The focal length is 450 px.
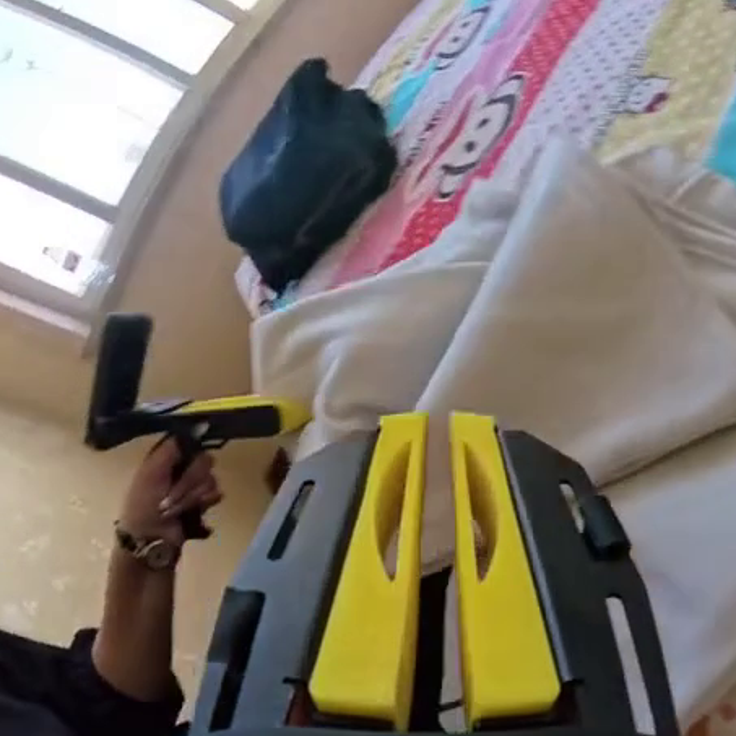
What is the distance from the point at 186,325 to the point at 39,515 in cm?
72.1

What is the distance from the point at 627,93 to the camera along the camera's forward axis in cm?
32.9

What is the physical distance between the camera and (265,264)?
69.4 cm

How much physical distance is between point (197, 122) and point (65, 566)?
122.1 cm

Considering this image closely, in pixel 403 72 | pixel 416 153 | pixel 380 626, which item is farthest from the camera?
pixel 403 72

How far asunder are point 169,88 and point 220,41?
224 mm

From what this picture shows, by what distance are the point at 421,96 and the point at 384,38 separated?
0.858 metres

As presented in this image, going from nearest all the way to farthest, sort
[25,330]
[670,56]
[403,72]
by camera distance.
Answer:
1. [670,56]
2. [403,72]
3. [25,330]

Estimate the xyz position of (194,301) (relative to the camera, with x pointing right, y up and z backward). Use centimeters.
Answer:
(-55.0, 21.8, -140.2)

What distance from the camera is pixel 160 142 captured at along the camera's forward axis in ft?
4.288

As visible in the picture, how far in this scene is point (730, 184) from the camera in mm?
211

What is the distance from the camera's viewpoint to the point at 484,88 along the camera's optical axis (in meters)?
0.540

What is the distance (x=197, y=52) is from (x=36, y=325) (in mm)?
996

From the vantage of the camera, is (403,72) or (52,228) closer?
(403,72)

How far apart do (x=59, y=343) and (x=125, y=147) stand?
0.653 metres

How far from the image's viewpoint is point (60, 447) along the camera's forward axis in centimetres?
119.2

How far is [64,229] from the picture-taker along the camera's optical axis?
4.250 feet

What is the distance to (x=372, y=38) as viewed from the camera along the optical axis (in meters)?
1.274

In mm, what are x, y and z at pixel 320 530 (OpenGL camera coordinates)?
(-9, -30, -83)

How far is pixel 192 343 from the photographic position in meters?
1.442

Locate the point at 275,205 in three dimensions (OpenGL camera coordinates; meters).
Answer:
(-0.129, 0.222, -0.607)

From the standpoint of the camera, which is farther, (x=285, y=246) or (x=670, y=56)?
(x=285, y=246)

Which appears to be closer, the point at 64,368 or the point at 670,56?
the point at 670,56
